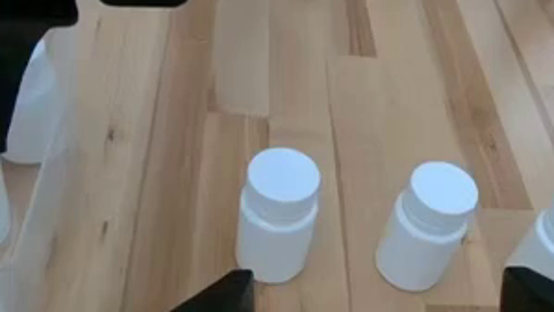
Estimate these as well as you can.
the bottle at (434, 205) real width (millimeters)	39
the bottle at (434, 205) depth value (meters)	0.296
